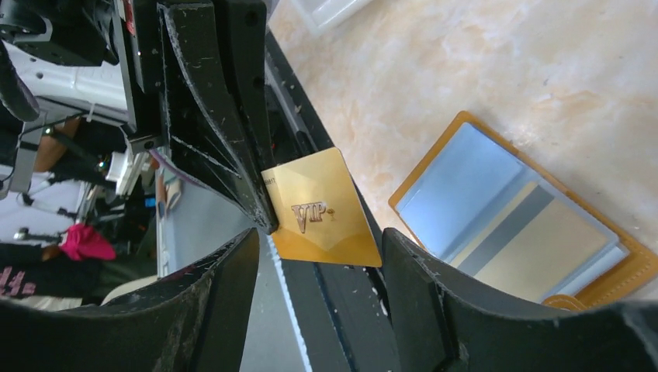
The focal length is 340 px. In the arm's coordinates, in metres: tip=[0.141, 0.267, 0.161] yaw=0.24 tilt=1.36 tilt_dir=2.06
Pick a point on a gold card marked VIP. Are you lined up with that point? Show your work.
Gold card marked VIP: pixel (322, 210)
Where the gripper would land if lowered straight down: (342, 239)
Error right in the picture ≈ -0.005 m
Error up in the picture ≈ 0.014 m
Picture right, in the arm's axes = (cos(yaw), sin(yaw)) = (cos(0.24), sin(0.24)) = (0.971, 0.238)
Picture up, in the arm's axes = (-sin(yaw), cos(yaw)) = (-0.238, 0.971)
Move = error right × picture right + error up × picture up = -0.005 × (0.971, 0.238) + 0.014 × (-0.238, 0.971) = (-0.008, 0.012) m
New position = tip + move = (0.141, 0.267) + (-0.008, 0.012) = (0.133, 0.279) m
Distance to move = √((-0.008)² + 0.012²) = 0.014 m
Lined up (within 0.02 m)? 0.014 < 0.02, so yes
